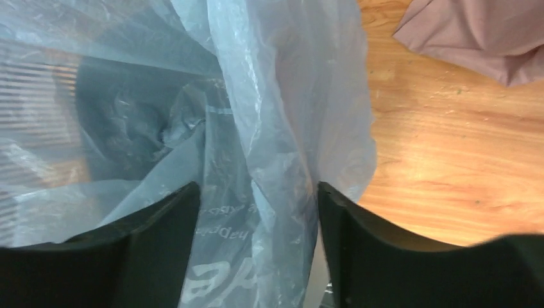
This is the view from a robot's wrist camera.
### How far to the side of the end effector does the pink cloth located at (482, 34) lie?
right by 8.4 inches

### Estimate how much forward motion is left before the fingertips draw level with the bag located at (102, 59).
4.8 inches

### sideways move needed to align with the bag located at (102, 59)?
left by 5.2 inches

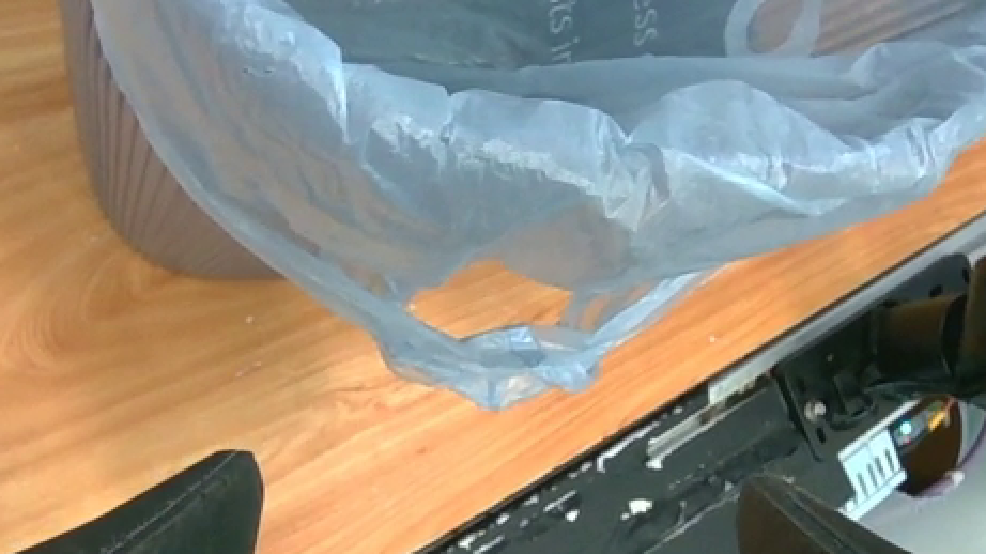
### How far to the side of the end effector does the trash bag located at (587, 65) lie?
right by 1.2 inches

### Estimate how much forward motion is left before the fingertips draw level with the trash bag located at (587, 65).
9.5 inches

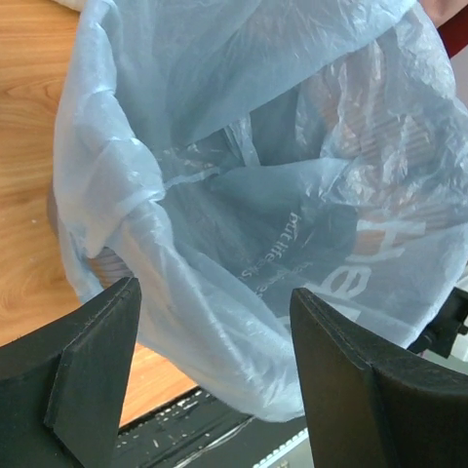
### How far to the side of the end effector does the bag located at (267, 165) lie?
right by 1.8 inches

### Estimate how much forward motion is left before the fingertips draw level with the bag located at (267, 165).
9.3 inches

